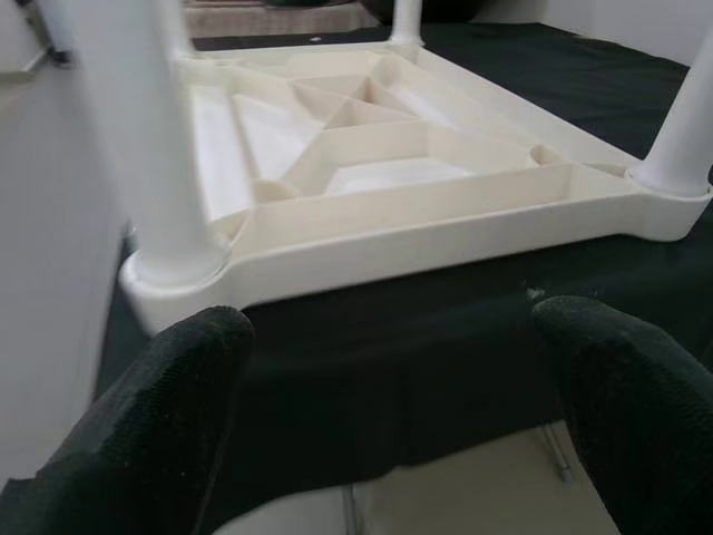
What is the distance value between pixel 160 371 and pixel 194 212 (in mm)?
139

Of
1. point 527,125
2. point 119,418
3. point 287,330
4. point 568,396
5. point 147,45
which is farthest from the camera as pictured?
point 527,125

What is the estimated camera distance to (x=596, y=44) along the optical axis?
0.877 m

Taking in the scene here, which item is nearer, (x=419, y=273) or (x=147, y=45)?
(x=147, y=45)

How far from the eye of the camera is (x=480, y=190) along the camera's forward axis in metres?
0.297

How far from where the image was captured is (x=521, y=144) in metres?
0.395

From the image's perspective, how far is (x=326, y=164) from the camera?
0.375 meters

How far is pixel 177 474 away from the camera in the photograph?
6.7cm

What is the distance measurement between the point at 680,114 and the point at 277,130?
0.323 meters

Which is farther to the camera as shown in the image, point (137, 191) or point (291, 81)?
point (291, 81)

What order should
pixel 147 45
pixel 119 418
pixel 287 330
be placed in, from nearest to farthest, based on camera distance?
pixel 119 418, pixel 147 45, pixel 287 330

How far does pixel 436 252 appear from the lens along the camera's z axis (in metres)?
0.257

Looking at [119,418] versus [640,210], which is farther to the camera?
[640,210]

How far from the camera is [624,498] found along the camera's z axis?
0.072 metres

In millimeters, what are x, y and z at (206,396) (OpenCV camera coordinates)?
(-27, 22, 77)

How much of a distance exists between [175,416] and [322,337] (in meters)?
0.159

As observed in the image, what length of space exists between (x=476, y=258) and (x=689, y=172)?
0.159 m

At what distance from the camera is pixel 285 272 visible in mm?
234

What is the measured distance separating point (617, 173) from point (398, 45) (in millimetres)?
439

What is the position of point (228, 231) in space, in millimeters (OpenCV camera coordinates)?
(-74, -19, 245)

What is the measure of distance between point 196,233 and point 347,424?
12.0 centimetres

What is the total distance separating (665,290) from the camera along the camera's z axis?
0.875 ft

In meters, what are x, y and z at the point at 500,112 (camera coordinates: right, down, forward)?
(0.139, -0.157, 0.461)
